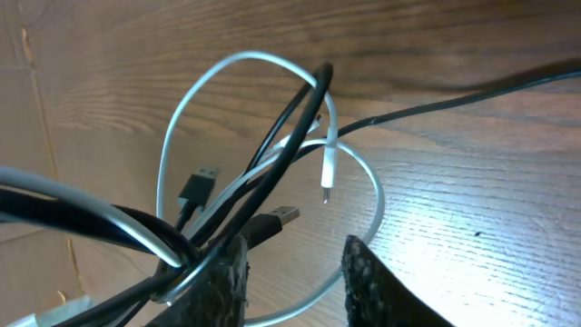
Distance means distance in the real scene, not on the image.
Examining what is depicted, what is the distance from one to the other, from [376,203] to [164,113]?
10.96 inches

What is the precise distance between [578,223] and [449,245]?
0.204ft

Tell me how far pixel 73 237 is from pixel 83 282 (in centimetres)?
13.3

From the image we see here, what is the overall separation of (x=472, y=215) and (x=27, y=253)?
929mm

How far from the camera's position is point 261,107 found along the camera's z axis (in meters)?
0.261

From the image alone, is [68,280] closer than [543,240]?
No

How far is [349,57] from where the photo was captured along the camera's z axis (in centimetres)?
20.2

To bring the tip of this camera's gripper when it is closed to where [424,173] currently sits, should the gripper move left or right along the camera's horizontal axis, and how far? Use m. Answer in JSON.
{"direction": "right", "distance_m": 0.087}

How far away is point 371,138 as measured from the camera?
20.4 cm

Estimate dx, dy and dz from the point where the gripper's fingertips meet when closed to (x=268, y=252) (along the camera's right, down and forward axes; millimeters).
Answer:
(-19, 56, 199)

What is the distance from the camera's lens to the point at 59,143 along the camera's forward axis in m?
0.662

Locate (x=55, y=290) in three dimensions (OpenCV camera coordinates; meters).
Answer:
(-0.601, 0.332, 0.755)

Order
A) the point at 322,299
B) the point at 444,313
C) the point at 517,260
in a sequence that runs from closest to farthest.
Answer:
the point at 517,260 < the point at 444,313 < the point at 322,299

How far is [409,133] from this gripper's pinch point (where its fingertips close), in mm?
132

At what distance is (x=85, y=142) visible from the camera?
0.557 metres

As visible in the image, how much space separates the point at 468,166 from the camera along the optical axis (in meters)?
0.170

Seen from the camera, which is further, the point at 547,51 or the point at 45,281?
the point at 45,281

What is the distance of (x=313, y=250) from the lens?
0.257m

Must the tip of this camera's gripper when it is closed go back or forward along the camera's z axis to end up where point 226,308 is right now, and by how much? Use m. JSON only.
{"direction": "back", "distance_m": 0.024}

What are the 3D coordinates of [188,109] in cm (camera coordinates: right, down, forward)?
(-11.2, -5.9, 33.0)

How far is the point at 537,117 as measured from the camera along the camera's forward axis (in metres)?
0.147

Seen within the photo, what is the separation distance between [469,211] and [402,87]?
8.5 centimetres

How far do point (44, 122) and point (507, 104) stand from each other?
0.892m

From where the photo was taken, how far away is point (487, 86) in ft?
0.518

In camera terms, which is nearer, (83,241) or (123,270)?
(123,270)

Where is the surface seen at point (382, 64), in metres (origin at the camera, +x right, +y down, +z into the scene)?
(0.061, -0.063, 0.189)

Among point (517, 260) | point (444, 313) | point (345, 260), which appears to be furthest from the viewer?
point (444, 313)
